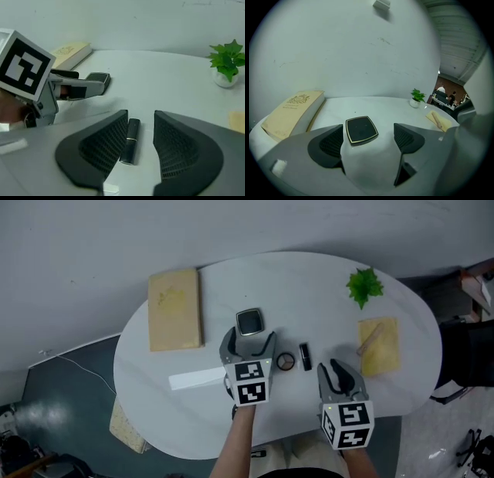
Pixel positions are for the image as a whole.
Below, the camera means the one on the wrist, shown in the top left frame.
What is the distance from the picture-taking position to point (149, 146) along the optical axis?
0.20 meters

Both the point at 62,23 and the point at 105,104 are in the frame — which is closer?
the point at 105,104

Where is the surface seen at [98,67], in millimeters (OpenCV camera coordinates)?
(-80, -99, 387)

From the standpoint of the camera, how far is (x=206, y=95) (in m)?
0.23

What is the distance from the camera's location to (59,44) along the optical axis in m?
0.52

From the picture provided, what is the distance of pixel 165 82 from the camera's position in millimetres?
284

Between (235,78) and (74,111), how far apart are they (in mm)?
375

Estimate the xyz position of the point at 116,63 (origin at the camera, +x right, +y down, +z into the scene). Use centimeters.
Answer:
(-2.3, -11.4, 38.4)

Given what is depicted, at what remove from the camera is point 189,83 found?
0.26 metres

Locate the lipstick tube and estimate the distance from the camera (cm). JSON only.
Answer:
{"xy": [129, 141], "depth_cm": 19.7}

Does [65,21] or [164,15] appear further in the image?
[65,21]

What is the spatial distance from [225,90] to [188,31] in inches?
8.56

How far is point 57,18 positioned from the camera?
0.41 metres

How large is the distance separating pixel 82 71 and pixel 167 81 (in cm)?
27.1

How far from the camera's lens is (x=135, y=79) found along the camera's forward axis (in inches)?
12.41

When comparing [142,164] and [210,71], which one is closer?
[142,164]

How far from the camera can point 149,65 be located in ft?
1.12

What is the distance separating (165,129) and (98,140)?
0.172 feet
